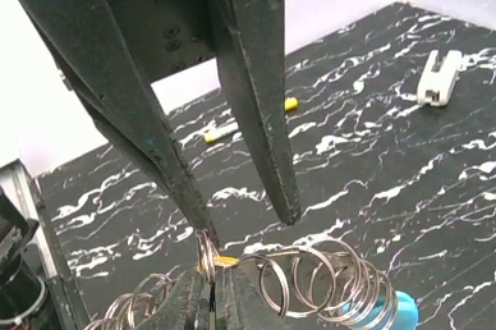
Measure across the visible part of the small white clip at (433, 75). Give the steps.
Real size ~ 4.2 cm
Edge pixels: (423, 71), (454, 83)
Apparent size = sqrt((454 - 423)**2 + (83 - 71)**2) = 33 px
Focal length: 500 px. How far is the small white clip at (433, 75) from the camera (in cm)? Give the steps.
Depth = focal length * real size / apparent size = 500 * 4.2 / 33 = 63.6 cm
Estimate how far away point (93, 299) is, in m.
0.541
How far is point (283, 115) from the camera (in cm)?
16.2
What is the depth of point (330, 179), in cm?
58.9
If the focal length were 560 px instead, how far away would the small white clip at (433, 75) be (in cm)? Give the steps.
Depth = focal length * real size / apparent size = 560 * 4.2 / 33 = 71.3 cm
